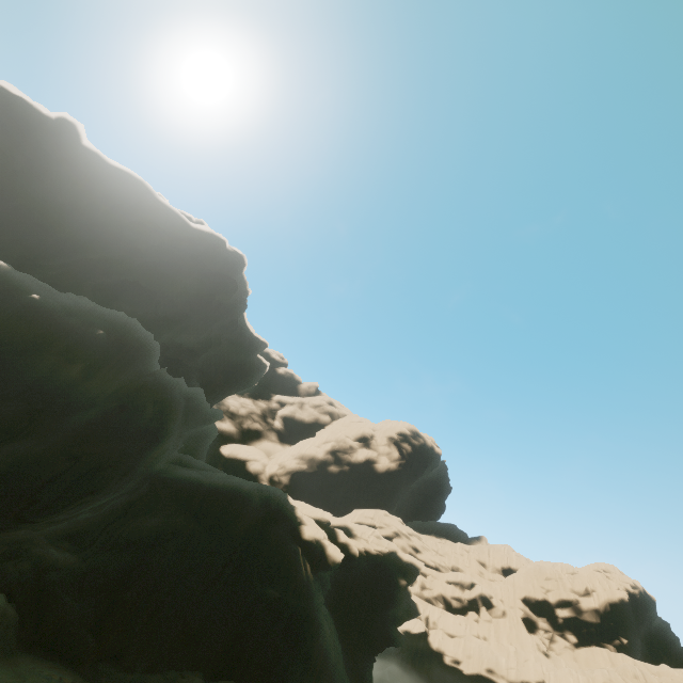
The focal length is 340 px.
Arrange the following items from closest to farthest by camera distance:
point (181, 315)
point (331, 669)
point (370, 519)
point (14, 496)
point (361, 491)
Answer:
point (14, 496) → point (331, 669) → point (181, 315) → point (370, 519) → point (361, 491)

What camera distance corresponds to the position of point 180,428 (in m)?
23.7

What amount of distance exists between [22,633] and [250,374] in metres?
43.7

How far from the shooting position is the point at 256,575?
2033 centimetres

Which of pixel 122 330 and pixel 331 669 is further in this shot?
pixel 331 669

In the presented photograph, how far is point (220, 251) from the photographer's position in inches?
1671

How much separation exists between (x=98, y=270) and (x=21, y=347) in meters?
19.5

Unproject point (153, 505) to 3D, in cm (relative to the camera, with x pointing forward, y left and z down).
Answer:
(1955, 1078, 938)

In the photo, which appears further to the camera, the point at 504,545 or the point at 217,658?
the point at 504,545

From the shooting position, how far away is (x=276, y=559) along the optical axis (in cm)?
2073

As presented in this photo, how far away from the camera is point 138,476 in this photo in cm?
1881

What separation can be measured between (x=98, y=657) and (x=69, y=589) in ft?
9.94

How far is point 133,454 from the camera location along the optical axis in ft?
58.4

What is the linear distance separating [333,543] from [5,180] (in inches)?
1619

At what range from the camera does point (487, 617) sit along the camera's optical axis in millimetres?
44125

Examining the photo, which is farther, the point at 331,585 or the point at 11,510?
the point at 331,585

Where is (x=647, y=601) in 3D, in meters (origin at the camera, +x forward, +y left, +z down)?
(49.12, -43.98, 37.38)

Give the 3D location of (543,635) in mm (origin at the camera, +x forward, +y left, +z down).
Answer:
(42719, -25298, 36778)

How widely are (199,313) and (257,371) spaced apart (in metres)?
19.6

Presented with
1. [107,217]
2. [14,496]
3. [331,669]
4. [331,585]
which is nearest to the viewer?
[14,496]

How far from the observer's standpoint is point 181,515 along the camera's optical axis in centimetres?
1919

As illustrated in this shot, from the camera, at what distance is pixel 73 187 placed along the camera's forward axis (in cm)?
3244

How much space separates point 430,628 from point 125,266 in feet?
177
